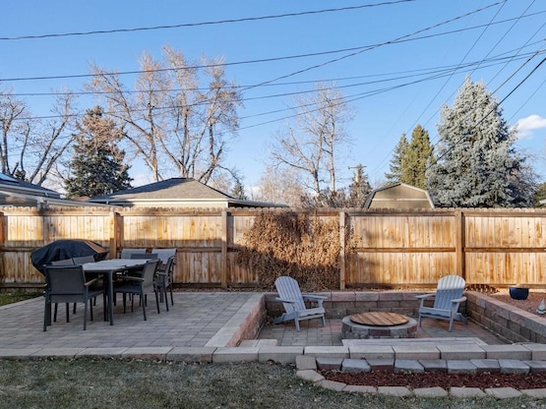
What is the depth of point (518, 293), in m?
6.117
